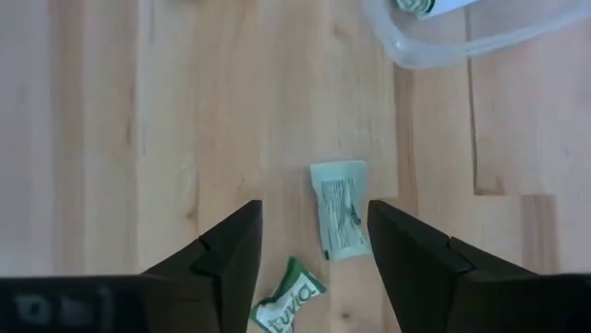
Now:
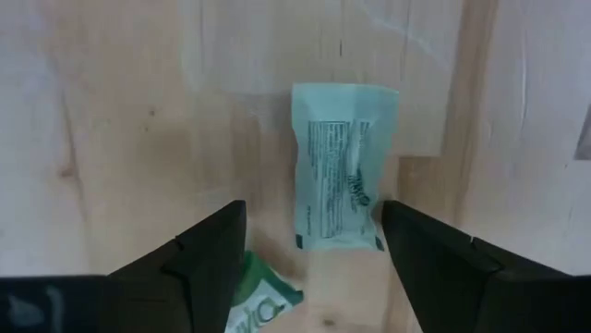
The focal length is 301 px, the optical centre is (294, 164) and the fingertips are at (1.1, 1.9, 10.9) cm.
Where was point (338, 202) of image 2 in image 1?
[344, 224]
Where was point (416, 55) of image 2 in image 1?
[377, 144]
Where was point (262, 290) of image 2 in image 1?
[301, 280]
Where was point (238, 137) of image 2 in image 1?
[287, 192]
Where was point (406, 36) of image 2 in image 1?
[371, 136]
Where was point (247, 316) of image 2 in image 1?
[291, 299]
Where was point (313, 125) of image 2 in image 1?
[323, 183]
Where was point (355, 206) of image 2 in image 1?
[353, 225]
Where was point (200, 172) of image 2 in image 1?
[266, 211]
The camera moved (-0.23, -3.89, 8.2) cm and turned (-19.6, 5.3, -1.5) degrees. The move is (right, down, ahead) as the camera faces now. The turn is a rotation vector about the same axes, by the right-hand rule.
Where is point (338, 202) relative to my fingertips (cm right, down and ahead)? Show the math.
Same point in image 1: (344, 224)
Lens distortion: small
Corrected for the turn = (344, 224) rotated by (19.6, -5.3, 1.5) degrees = (315, 121)
Disparity in y = 121 - 202 = -81 px
Pixels from centre = 121 - 164 = -43 px
Depth = (focal length * move down - pixels from centre * move ahead) / disparity = (301 * (-3.89) - (-43) * 8.2) / (-81) = (-1170.89 - (-352.6)) / (-81) = -818.29 / (-81) = 10.1 cm
Right of the camera = (x - centre x) * depth / focal length = (338 - 294) * 10.1 / 301 = 1.5 cm
Down from the camera = (y - centre y) * depth / focal length = (202 - 164) * 10.1 / 301 = 1.3 cm
Offset = (right, down, depth) - fingertips = (1.5, 1.3, 10.1) - (1.1, 1.9, 10.9) = (0.4, -0.6, -0.8) cm
Would the fingertips close on that exact spot? yes
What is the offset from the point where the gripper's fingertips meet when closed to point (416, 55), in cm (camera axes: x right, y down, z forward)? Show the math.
Same point in image 1: (377, 144)
Lens distortion: small
Corrected for the turn = (377, 144) rotated by (19.6, -5.3, 1.5) degrees = (355, 37)
Disparity in x = 355 - 416 = -61 px
Pixels from centre = 355 - 294 = 61 px
Depth = (focal length * move right - pixels from centre * move ahead) / disparity = (301 * (-0.23) - 61 * 8.2) / (-61) = (-69.23 - 500.2) / (-61) = -569.43 / (-61) = 9.3 cm
Right of the camera = (x - centre x) * depth / focal length = (416 - 294) * 9.3 / 301 = 3.8 cm
Down from the camera = (y - centre y) * depth / focal length = (55 - 164) * 9.3 / 301 = -3.4 cm
Offset = (right, down, depth) - fingertips = (3.8, -3.4, 9.3) - (1.1, 1.9, 10.9) = (2.7, -5.3, -1.6) cm
Would the fingertips close on that exact spot? no
